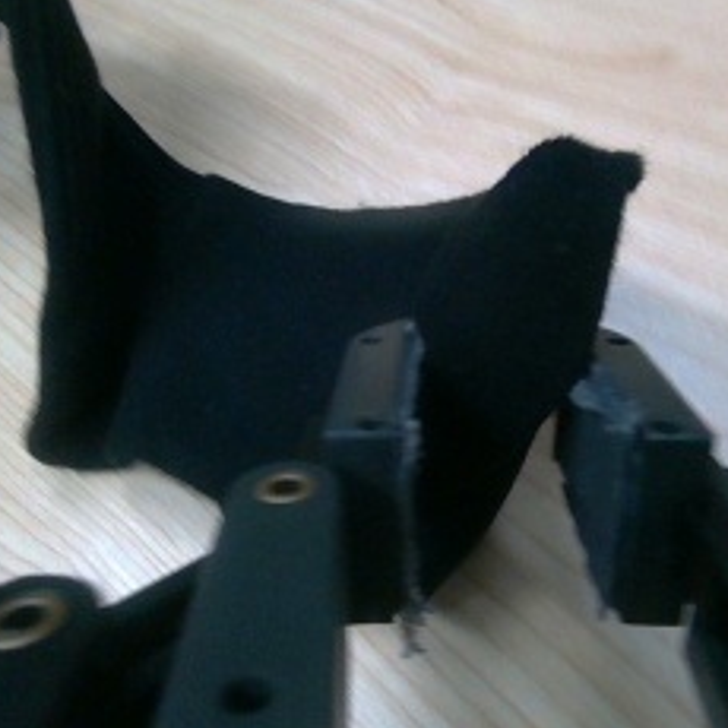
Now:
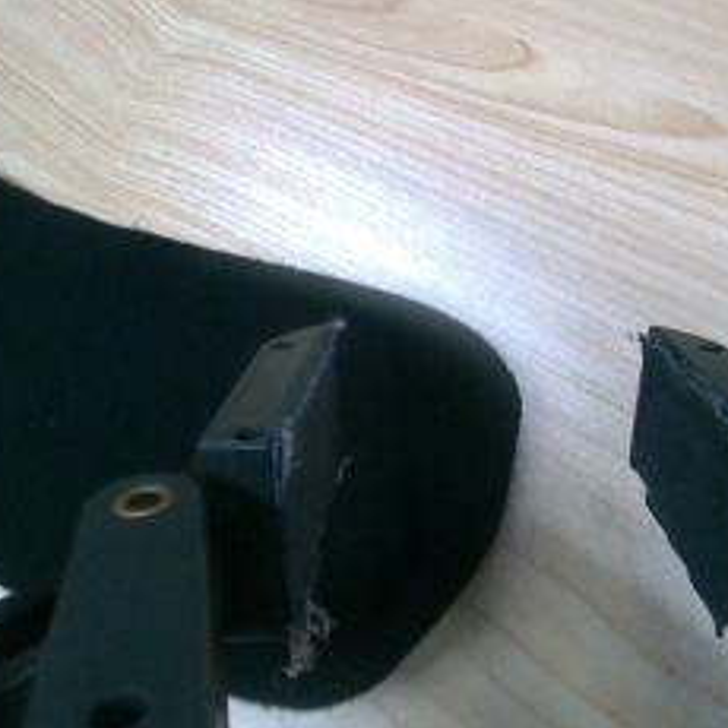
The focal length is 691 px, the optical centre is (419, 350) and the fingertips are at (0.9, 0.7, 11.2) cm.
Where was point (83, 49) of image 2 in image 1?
[364, 104]
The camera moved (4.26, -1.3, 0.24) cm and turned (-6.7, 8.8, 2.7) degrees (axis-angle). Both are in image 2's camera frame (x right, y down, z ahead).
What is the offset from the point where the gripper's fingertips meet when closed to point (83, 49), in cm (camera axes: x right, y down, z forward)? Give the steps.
Match in image 1: (364, 104)
Lens distortion: small
Corrected for the turn = (364, 104) rotated by (6.7, -8.8, -2.7) degrees = (235, 6)
Parallax in x = 235 − 83 = 152 px
Pixels from centre = 235 − 419 = -184 px
Depth = (focal length × move right − pixels from centre × move ahead) / parallax = (691 × 4.26 − (-184) × 0.24) / 152 = (2943.66 − (-44.16)) / 152 = 2987.82 / 152 = 19.7 cm
Right of the camera = (x − centre x) × depth / focal length = (83 − 419) × 19.7 / 691 = -9.6 cm
Down from the camera = (y − centre y) × depth / focal length = (49 − 350) × 19.7 / 691 = -8.6 cm
From the fingertips = (right, down, depth) − fingertips = (-9.6, -8.6, 19.7) − (0.9, 0.7, 11.2) = (-10.5, -9.3, 8.5) cm
Between the fingers? no
